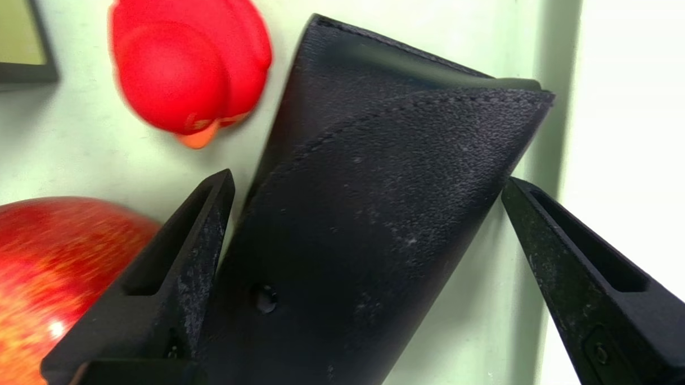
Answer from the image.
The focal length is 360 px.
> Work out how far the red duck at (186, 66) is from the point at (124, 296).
5.4 centimeters
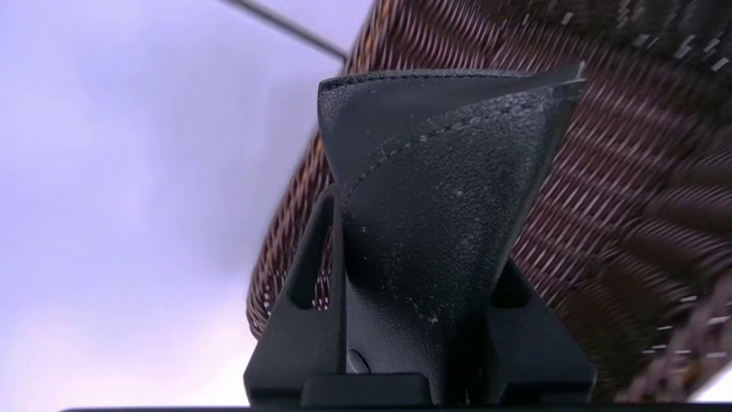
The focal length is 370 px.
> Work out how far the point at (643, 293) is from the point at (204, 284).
24.4 centimeters
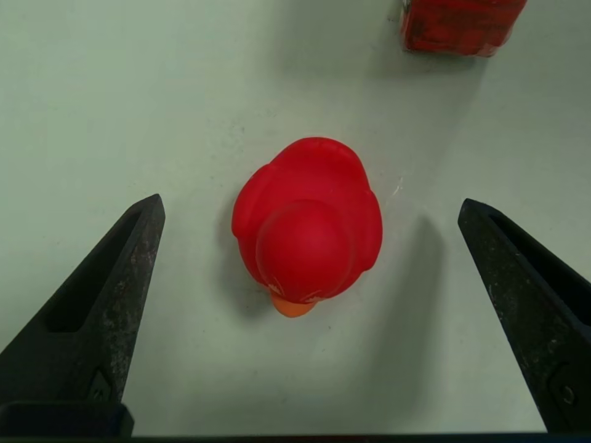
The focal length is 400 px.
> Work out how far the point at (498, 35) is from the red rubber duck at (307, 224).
8.9 centimeters
